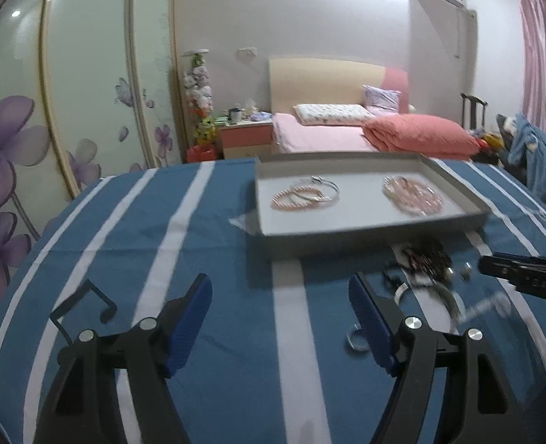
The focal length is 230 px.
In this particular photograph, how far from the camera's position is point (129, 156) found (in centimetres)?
118.4

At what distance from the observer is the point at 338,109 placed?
183.3cm

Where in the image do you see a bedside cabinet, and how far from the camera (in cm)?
(243, 137), 193.0 cm

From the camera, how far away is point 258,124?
1865 millimetres

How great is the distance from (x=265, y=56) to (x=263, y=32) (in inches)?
10.36

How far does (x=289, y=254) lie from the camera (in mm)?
225

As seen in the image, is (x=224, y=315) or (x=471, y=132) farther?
(x=471, y=132)

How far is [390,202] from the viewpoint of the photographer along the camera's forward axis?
30.8 centimetres

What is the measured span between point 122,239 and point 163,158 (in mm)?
1636

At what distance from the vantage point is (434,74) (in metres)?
1.849

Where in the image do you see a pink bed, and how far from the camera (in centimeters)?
(339,133), 157.6 centimeters

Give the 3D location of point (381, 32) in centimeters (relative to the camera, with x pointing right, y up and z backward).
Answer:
(111.4, 197.6, -162.3)

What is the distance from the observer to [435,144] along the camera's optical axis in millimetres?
1066

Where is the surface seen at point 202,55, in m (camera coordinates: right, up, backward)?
(-0.647, 1.479, -1.634)

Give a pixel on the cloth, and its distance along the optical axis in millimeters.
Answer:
(221, 236), 266 millimeters

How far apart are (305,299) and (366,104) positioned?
2.344 m

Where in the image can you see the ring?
(355, 341)

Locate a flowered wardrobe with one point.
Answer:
(72, 103)

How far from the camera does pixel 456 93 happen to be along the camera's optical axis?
196.5 centimetres

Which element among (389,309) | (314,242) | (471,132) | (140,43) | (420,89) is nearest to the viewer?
(389,309)

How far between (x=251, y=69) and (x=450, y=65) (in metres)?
2.453

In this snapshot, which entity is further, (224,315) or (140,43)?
(140,43)
